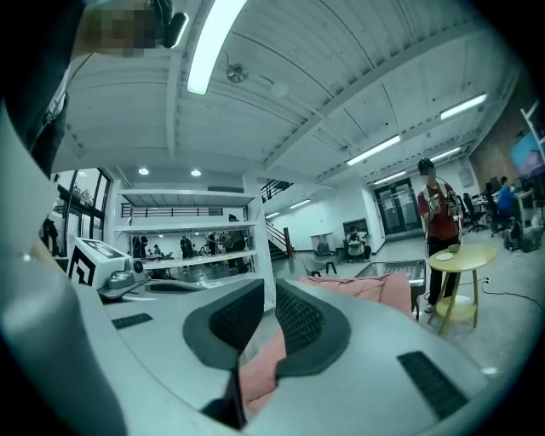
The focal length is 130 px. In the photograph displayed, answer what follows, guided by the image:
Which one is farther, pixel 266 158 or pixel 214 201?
pixel 266 158

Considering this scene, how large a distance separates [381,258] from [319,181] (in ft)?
10.093

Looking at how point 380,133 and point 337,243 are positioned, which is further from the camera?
point 337,243

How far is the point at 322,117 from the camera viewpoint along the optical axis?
4.982ft

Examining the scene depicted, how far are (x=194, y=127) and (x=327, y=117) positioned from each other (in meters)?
2.004

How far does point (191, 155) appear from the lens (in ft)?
6.812

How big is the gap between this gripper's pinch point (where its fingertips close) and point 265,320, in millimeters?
2184

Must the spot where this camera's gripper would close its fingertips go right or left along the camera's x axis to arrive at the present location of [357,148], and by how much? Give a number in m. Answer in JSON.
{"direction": "right", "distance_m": 1.921}

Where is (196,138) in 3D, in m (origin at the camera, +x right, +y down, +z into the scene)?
(-1.272, -1.331, 1.810)

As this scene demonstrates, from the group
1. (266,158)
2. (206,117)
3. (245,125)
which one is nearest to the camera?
(206,117)

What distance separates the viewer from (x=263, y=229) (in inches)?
82.54

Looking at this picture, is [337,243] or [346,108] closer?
[346,108]

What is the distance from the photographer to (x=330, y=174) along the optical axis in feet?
12.097

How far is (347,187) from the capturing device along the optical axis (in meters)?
4.354

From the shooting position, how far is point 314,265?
1.899 metres

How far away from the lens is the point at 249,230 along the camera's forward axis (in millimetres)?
2395

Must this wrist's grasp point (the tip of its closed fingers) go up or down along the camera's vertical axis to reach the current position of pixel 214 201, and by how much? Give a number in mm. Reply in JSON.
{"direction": "up", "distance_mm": 301}

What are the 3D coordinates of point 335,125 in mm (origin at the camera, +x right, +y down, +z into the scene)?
(1131, -1627, 1884)

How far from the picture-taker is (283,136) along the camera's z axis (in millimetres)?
2158

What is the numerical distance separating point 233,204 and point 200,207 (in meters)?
0.597

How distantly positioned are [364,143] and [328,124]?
1248 millimetres

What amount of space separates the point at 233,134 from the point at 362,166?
12.739 feet

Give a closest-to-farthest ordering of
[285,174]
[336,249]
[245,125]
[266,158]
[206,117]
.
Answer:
[206,117], [245,125], [266,158], [285,174], [336,249]

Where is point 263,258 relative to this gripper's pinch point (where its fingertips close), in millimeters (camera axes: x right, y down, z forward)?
(-130, 663, 2055)

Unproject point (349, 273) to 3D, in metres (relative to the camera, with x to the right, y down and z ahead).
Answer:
(1.904, 1.390, 2.728)

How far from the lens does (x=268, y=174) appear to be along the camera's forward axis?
9.938 ft

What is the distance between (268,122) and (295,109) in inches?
18.42
